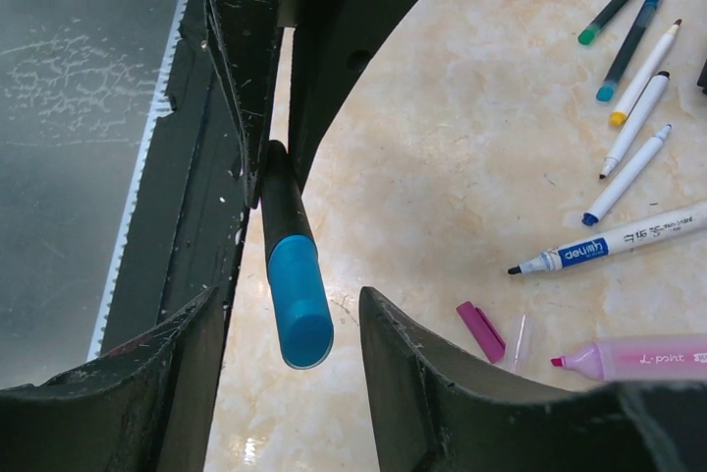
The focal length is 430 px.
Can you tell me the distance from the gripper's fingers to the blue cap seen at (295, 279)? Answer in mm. approx 29 mm
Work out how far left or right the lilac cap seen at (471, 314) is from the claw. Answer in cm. Looks like 11.7 cm to the right.
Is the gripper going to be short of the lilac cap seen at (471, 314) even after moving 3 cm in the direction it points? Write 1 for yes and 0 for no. 1
